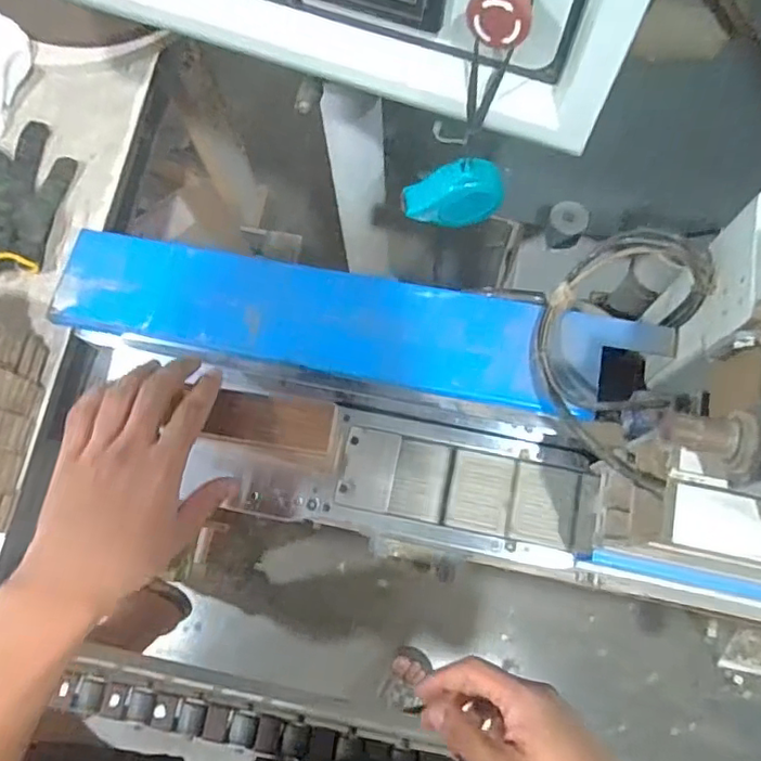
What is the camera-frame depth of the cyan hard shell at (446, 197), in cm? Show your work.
Opposite edges: (402, 201), (503, 187)
Physical span parallel to the image plane ≈ 8.3 cm
Apparent span = √((503 − 402)² + (201 − 187)²) = 102 px
Focal length ≈ 630 px
Distance from the camera = focal length × physical span / apparent span = 630 × 8.3 / 102 = 51.3 cm
